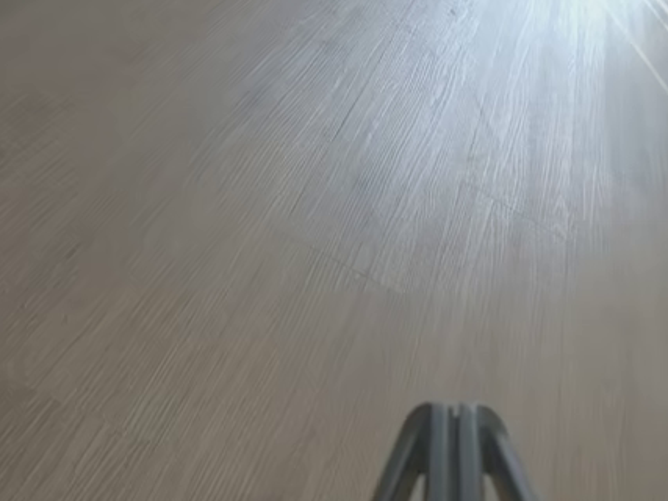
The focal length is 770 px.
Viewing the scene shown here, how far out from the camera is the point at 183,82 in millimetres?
987

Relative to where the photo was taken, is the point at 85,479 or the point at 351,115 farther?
the point at 351,115

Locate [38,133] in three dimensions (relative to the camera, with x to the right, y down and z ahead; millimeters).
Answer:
(-283, -110, 822)

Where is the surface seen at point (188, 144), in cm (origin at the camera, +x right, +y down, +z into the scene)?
(-15.7, -11.4, 90.6)

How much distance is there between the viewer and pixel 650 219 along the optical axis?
1265mm

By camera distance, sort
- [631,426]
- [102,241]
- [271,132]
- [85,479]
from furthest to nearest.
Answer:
[271,132] > [631,426] > [102,241] > [85,479]

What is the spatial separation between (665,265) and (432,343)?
1.836ft

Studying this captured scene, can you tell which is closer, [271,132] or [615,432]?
[615,432]

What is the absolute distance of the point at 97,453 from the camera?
1.949 feet

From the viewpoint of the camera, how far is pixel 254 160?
0.933 metres

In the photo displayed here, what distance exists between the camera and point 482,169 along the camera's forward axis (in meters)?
1.144

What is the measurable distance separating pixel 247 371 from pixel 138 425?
113 millimetres

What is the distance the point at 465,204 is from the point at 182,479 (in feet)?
1.947

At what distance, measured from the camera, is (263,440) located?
654mm

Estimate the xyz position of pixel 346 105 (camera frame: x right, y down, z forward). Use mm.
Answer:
(20, -200, 1109)

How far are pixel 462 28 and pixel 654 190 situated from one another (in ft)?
1.568

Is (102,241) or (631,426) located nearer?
(102,241)

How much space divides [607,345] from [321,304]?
405 mm

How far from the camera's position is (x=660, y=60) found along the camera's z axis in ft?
6.384

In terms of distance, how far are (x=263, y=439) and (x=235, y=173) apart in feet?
1.156

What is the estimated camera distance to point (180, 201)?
83.3 cm

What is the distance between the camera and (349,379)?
2.430ft

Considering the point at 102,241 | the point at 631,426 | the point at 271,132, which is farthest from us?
the point at 271,132
